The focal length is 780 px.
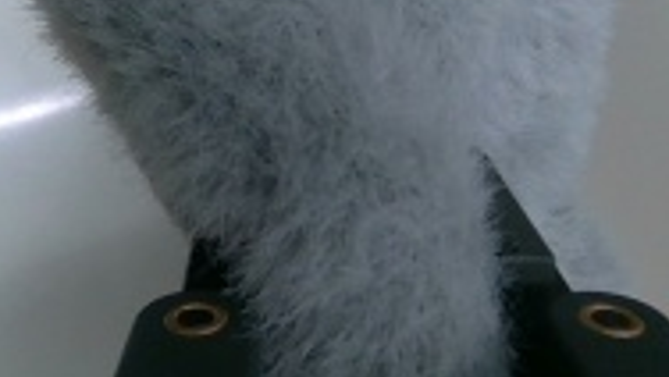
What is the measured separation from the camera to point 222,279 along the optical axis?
0.082m

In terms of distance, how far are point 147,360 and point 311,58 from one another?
0.034 metres

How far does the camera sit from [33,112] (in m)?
0.196

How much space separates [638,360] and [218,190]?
0.140ft

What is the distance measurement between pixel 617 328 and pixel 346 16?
0.137 feet

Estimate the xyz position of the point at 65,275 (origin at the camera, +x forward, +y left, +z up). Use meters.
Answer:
(0.190, 0.067, -0.022)

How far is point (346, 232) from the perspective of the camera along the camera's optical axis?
77 millimetres

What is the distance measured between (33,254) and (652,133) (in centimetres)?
20.7

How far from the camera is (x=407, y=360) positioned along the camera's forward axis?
2.93 inches

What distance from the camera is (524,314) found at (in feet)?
0.268

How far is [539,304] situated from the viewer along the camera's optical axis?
0.081 m

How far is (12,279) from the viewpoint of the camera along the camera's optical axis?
185 millimetres

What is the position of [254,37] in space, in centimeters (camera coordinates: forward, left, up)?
(7.9, 0.8, 1.6)

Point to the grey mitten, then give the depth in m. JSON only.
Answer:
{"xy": [389, 80], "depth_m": 0.082}

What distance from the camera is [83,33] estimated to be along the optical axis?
7.9 cm
